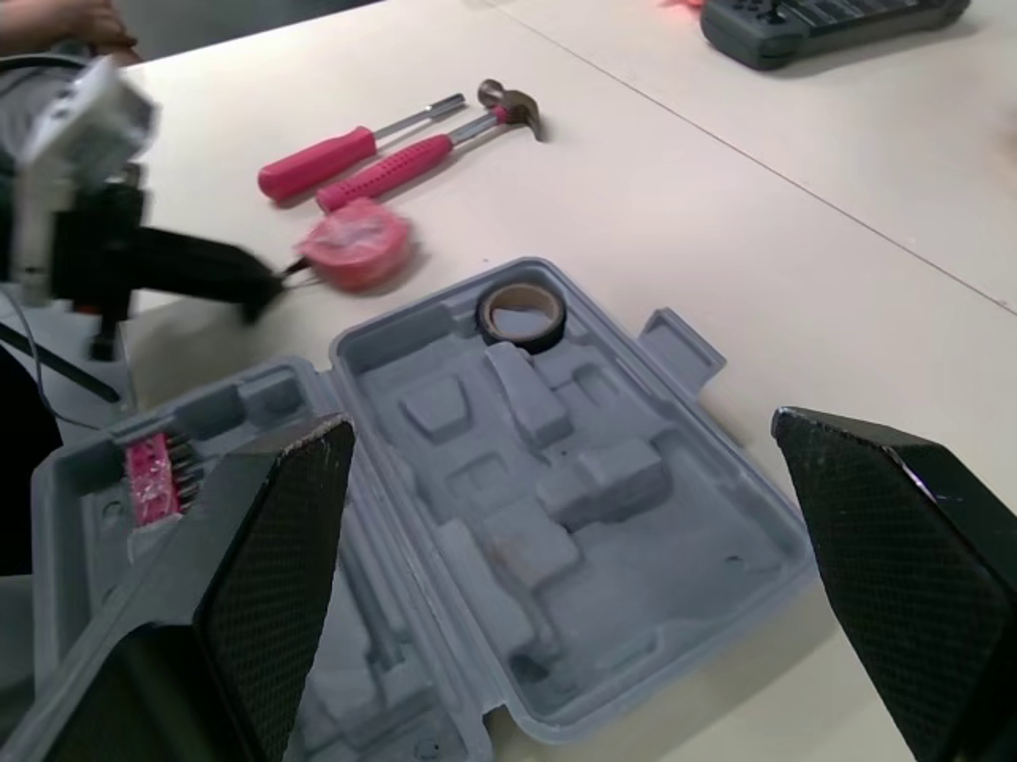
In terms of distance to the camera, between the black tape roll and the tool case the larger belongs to the black tape roll.
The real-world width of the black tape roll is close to 4.4 cm.
